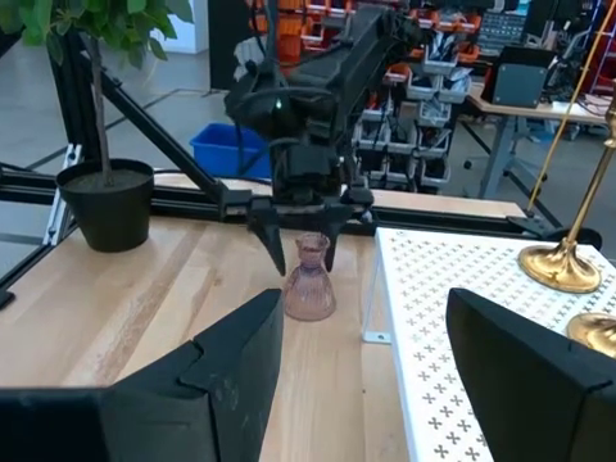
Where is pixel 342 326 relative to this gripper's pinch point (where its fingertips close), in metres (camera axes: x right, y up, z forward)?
(0.025, -0.091, 0.370)

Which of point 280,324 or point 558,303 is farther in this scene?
point 558,303

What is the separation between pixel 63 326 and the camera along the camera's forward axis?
1.482ft

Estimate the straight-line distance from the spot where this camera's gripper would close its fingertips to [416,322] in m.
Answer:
0.194

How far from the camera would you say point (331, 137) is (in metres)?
0.463

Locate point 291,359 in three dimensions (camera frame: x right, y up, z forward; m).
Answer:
(-0.016, -0.134, 0.430)

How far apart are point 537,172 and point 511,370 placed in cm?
358.7

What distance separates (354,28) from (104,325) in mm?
482

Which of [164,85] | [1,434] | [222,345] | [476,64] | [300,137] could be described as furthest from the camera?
[164,85]

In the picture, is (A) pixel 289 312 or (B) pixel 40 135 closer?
(A) pixel 289 312

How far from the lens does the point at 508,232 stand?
2.217 feet

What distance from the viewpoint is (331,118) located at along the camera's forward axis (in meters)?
0.468

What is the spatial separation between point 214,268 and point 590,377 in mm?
530

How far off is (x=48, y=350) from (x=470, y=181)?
3058mm

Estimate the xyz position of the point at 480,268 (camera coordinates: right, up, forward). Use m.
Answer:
(0.149, -0.033, 0.352)

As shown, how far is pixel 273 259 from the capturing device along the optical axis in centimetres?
47.6

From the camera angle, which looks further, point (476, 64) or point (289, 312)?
point (476, 64)

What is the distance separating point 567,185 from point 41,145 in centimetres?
390.1

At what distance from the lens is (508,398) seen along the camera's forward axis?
0.075m

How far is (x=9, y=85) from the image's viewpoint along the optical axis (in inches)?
162.11

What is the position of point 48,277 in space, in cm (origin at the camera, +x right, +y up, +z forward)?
(-32.2, -5.8, 52.2)

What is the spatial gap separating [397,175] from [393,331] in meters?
2.065

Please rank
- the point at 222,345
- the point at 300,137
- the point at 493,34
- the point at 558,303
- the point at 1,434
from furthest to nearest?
the point at 493,34 > the point at 300,137 > the point at 558,303 > the point at 222,345 > the point at 1,434

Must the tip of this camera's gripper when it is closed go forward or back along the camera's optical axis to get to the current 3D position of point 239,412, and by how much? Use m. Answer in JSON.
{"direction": "back", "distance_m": 0.038}

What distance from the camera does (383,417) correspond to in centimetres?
37.5

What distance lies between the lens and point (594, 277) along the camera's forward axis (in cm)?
34.0

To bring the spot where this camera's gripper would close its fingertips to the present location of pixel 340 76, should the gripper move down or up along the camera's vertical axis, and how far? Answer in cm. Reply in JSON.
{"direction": "up", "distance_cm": 20.3}
